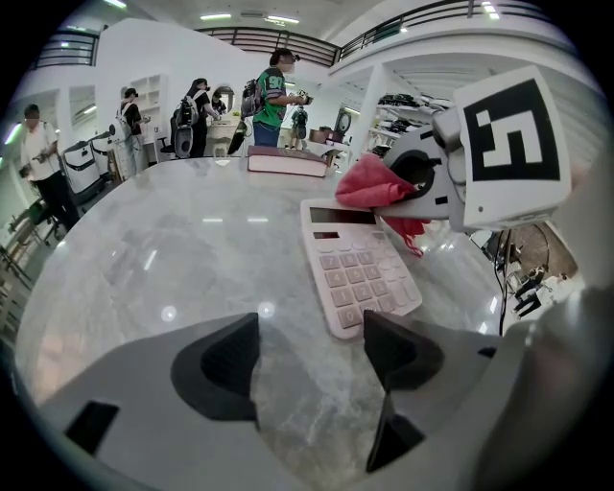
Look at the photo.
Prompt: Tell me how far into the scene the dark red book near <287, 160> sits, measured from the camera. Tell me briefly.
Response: The dark red book near <287, 160> lies at roughly 34.1 centimeters from the camera.

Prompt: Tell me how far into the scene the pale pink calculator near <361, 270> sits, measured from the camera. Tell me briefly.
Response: The pale pink calculator near <361, 270> lies at roughly 13.7 centimeters from the camera.

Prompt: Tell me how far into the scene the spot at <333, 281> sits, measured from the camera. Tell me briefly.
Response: The spot at <333, 281> lies at roughly 12.3 centimeters from the camera.

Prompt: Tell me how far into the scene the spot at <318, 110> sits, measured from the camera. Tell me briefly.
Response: The spot at <318, 110> lies at roughly 399.0 centimeters from the camera.

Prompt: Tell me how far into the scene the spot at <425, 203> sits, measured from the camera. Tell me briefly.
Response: The spot at <425, 203> lies at roughly 11.3 centimeters from the camera.

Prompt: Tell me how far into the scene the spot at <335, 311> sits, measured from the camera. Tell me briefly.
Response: The spot at <335, 311> lies at roughly 10.8 centimeters from the camera.

